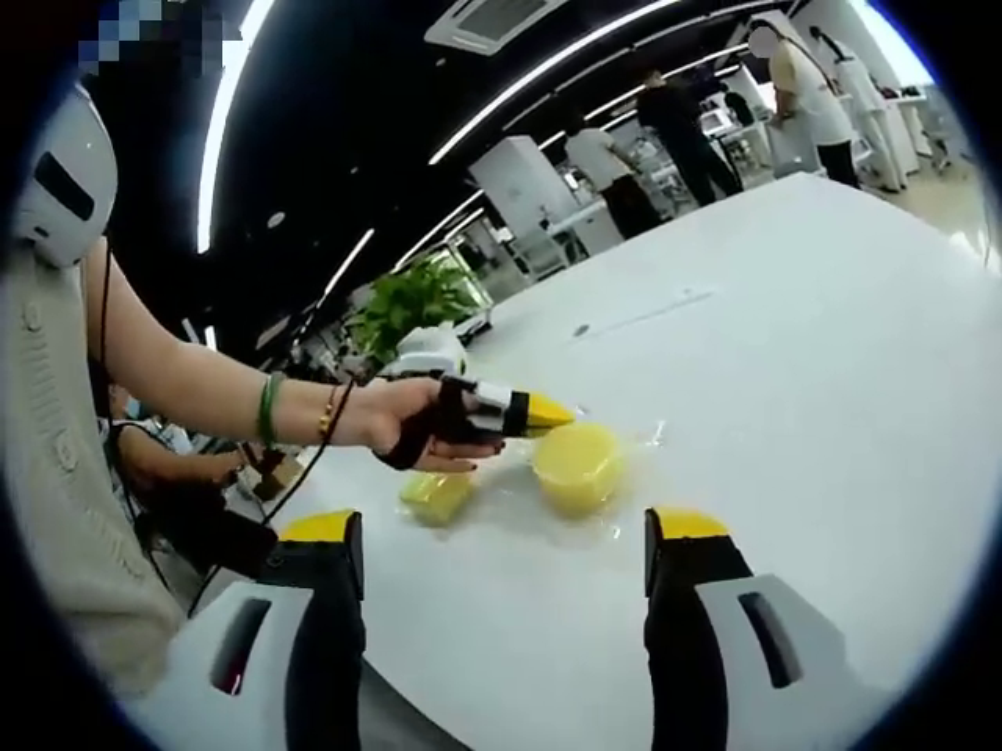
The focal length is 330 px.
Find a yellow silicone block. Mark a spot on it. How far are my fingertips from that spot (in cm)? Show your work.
Where the fingertips would meet: at (531, 505), depth: about 12.8 cm
Yellow silicone block: at (580, 457), depth: about 27.3 cm
Ahead = object depth - fingertip depth = 27.3 - 12.8 = 14.5 cm
Right of the fingertips: about 5.4 cm
Down from the fingertips: about 2.0 cm
Distance = sqrt(ahead^2 + right^2 + down^2) = sqrt(14.5^2 + 5.4^2 + 2.0^2) = 15.6 cm
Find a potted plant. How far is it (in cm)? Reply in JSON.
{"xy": [426, 296], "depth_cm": 83.7}
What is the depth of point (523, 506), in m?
0.317
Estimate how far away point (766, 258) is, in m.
0.375
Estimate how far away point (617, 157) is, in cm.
194.4
